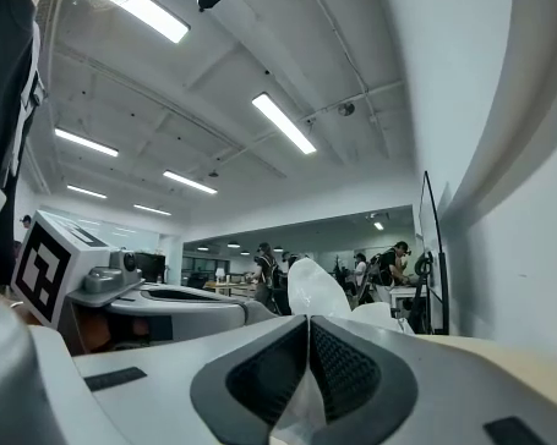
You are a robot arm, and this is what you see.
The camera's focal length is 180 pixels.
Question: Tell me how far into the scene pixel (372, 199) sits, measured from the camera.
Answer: Approximately 3.1 m.

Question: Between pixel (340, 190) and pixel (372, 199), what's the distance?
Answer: Approximately 0.7 m.

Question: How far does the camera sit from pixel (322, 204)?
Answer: Approximately 3.7 m.

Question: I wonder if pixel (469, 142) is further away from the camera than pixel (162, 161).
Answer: No.

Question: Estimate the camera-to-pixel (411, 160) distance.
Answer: Approximately 2.7 m.

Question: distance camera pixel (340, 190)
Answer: Approximately 3.5 m.

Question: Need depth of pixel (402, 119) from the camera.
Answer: Approximately 2.0 m.

